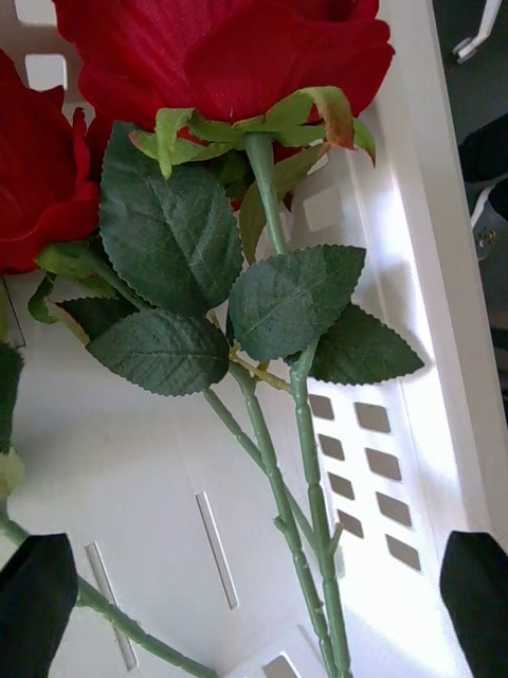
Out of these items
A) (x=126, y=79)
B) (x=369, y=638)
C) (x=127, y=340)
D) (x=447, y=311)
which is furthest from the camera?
(x=369, y=638)

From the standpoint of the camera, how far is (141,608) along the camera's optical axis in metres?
0.219

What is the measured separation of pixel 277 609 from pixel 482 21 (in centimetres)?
177.6

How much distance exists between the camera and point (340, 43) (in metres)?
0.112

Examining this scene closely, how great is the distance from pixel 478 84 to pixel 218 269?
5.616 ft

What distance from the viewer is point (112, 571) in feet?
0.699

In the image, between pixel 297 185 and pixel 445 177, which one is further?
pixel 445 177

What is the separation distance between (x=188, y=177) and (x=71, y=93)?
0.346ft

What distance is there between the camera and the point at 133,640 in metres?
0.216

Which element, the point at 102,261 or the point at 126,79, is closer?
the point at 126,79

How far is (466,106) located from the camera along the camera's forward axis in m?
1.379

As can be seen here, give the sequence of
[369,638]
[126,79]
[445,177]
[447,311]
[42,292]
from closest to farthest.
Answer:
[126,79] < [447,311] < [42,292] < [369,638] < [445,177]

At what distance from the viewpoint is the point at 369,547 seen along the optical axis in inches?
9.25

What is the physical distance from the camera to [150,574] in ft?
0.725

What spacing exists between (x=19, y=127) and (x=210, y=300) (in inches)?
3.25

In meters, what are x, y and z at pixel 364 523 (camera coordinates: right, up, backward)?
(0.065, -0.103, -0.233)

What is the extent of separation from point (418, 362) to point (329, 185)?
0.085 metres

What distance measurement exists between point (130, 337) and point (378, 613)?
0.726ft

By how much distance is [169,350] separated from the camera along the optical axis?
14.2 cm

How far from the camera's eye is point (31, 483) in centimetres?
19.8

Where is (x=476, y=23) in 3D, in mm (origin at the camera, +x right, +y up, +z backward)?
(765, 1061, -1382)

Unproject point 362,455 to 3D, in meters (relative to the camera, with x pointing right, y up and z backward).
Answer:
(0.059, -0.060, -0.216)

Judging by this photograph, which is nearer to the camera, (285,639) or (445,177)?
(285,639)
